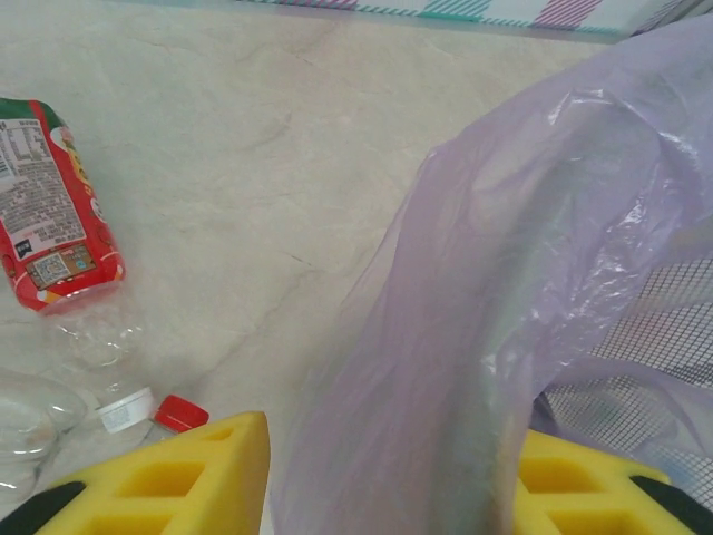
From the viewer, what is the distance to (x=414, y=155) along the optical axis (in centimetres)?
43.3

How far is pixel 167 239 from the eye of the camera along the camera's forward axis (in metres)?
0.328

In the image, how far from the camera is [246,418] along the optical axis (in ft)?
0.278

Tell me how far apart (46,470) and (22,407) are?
0.041 meters

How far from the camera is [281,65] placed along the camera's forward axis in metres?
0.414

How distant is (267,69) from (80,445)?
13.34 inches

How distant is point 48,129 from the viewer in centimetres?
26.3

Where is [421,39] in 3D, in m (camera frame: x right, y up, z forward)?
(0.080, 0.258, 0.488)

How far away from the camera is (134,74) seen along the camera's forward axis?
0.361 meters

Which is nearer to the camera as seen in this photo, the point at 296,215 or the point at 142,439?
the point at 142,439

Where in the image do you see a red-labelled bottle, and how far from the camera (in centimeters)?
(50,223), 24.7 centimeters

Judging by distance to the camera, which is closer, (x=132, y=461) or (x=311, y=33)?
(x=132, y=461)

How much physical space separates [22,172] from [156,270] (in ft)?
0.334

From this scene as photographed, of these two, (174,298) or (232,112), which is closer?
(174,298)

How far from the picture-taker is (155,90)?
0.363 m

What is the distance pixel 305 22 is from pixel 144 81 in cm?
17.6

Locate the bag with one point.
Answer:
(501, 280)

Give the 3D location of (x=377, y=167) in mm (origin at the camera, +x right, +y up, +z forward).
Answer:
(25, 95, 413)

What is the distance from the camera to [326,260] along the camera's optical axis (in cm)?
36.6
